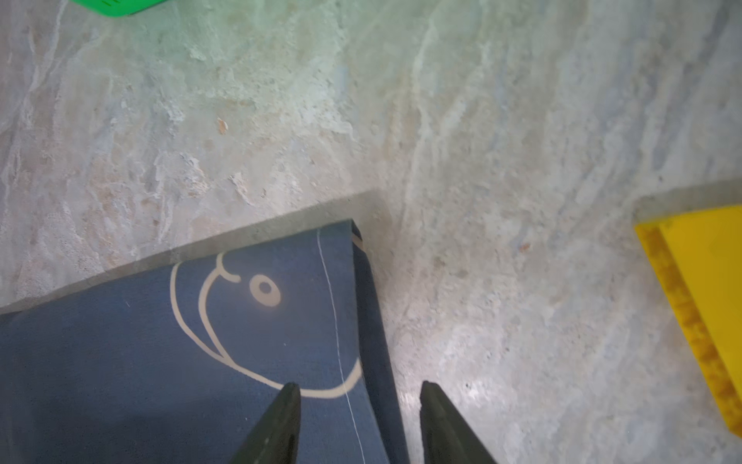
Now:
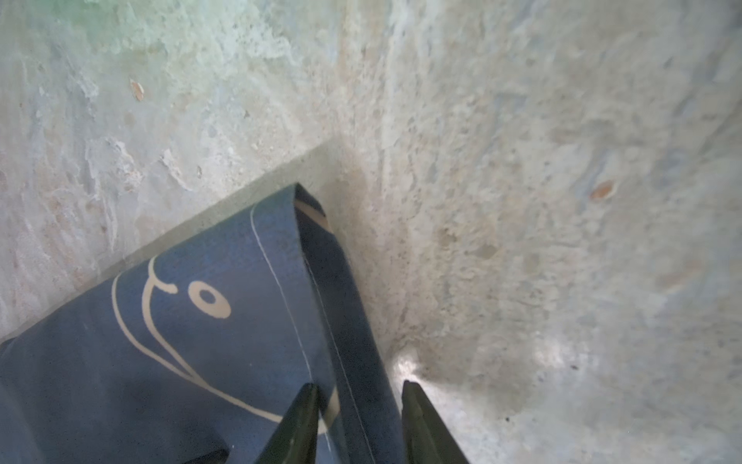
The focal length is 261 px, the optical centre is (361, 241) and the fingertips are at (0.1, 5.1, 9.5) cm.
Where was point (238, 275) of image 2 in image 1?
[298, 274]
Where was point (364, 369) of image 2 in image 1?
[374, 347]
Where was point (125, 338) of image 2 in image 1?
[172, 316]
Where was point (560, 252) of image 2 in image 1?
[503, 279]
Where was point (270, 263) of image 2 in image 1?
[326, 268]
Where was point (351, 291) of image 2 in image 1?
[372, 292]
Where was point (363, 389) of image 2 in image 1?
[375, 359]
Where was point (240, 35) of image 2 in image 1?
[317, 113]
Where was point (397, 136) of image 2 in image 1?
[414, 196]
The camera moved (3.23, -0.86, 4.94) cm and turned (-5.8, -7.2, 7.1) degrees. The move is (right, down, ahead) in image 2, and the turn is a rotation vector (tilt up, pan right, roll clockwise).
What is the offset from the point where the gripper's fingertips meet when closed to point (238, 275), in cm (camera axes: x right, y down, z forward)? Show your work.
In image 1: (298, 274)
Lens distortion: small
Corrected for the turn = (298, 274) rotated by (5.8, 7.2, -7.1) degrees = (335, 252)
Disparity in x = 335 - 238 = 97 px
Pixels from centre = 335 - 361 = -26 px
Depth = (focal length * move right - pixels from centre * move ahead) / disparity = (261 * 3.23 - (-26) * 4.94) / 97 = (843.03 - (-128.44)) / 97 = 971.47 / 97 = 10.0 cm
Right of the camera = (x - centre x) * depth / focal length = (238 - 361) * 10.0 / 261 = -4.7 cm
Down from the camera = (y - centre y) * depth / focal length = (275 - 241) * 10.0 / 261 = 1.3 cm
From the fingertips = (right, down, depth) - fingertips = (-4.7, 1.3, 10.0) - (0.1, 5.1, 9.5) = (-4.8, -3.8, 0.5) cm
Between the fingers? no
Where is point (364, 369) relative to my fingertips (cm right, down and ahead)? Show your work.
In image 1: (374, 347)
Lens distortion: small
Corrected for the turn = (374, 347) rotated by (5.8, 7.2, -7.1) degrees = (417, 315)
Disparity in y = 315 - 369 = -54 px
Pixels from centre = 315 - 241 = 74 px
Depth = (focal length * move down - pixels from centre * move ahead) / disparity = (261 * (-0.86) - 74 * 4.94) / (-54) = (-224.46 - 365.56) / (-54) = -590.02 / (-54) = 10.9 cm
Right of the camera ~ 0.1 cm
Down from the camera ~ 5.0 cm
From the fingertips = (right, down, depth) - fingertips = (0.1, 5.0, 10.9) - (0.1, 5.1, 9.5) = (0.0, -0.1, 1.4) cm
Between the fingers? maybe
